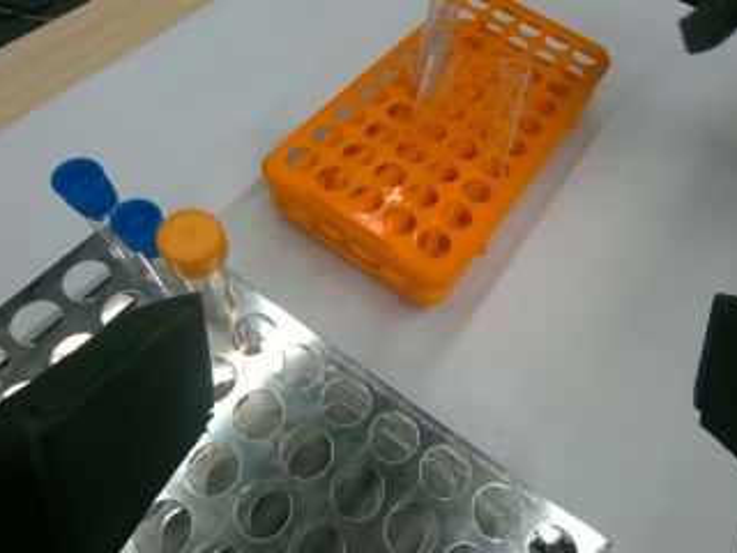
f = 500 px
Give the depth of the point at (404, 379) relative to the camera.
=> ~27.6 centimetres
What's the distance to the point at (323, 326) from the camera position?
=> ~28.9 centimetres
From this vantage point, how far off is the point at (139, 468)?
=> ~7.1 centimetres
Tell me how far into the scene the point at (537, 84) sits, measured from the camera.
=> ~32.8 centimetres
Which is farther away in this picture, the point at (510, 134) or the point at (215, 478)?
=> the point at (510, 134)
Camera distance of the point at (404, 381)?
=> ~27.6 centimetres
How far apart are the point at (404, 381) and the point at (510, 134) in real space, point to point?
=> ~14.5 centimetres
